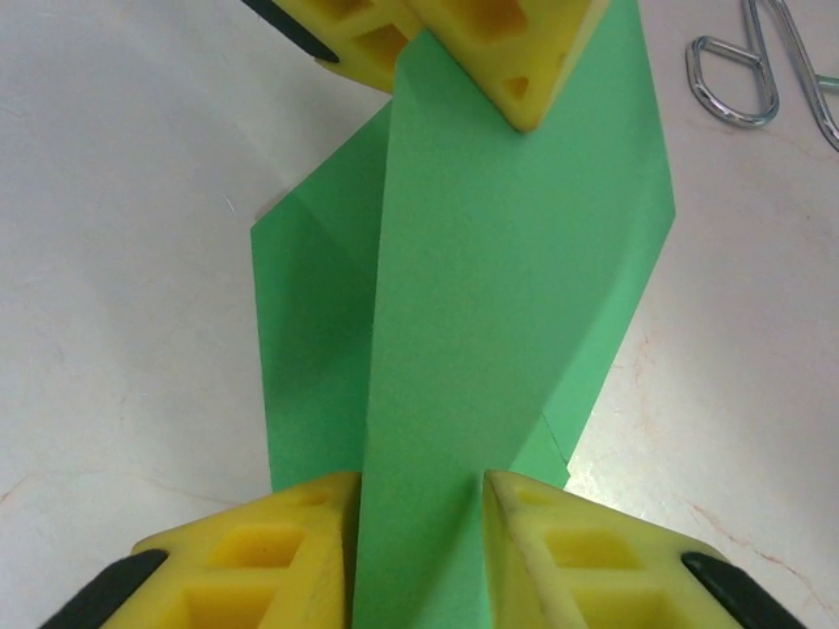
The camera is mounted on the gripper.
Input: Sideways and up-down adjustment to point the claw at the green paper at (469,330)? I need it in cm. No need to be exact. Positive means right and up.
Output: 1, 3
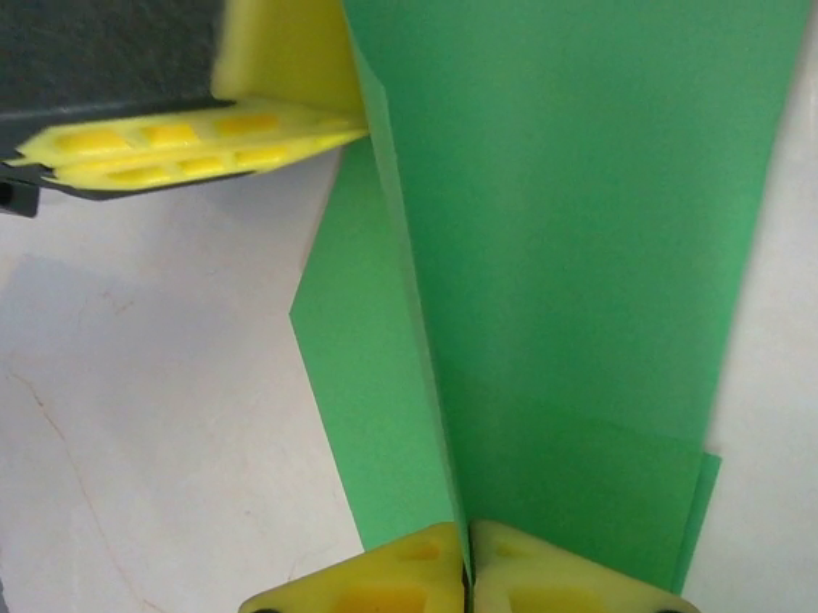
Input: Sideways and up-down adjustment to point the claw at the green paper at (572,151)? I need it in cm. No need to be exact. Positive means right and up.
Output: 2, 6
